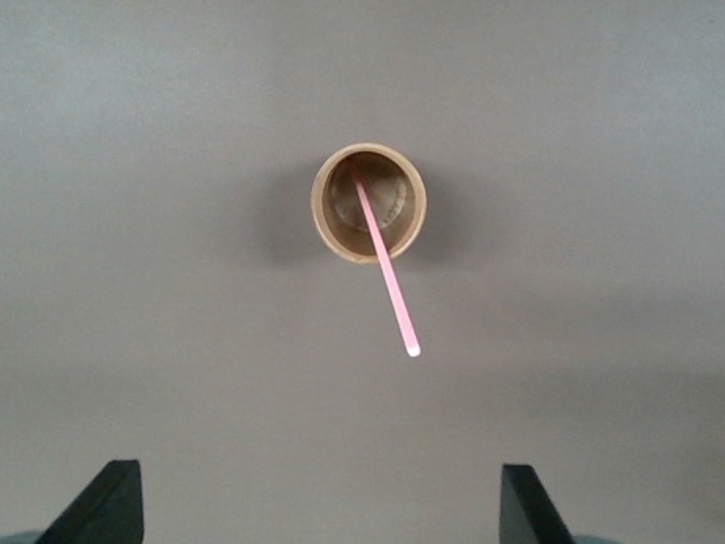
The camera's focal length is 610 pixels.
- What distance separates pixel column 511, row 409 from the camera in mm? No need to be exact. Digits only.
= 577
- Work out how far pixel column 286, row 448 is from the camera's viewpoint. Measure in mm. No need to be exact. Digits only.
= 587
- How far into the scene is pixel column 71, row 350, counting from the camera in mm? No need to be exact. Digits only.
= 572
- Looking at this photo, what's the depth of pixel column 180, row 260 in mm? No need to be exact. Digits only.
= 555
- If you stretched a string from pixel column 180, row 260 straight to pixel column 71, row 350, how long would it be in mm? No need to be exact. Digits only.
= 137
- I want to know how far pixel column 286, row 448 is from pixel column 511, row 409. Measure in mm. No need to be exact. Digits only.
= 217
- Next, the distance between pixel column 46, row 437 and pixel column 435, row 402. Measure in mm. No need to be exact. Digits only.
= 374
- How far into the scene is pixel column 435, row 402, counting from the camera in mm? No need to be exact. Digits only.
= 576
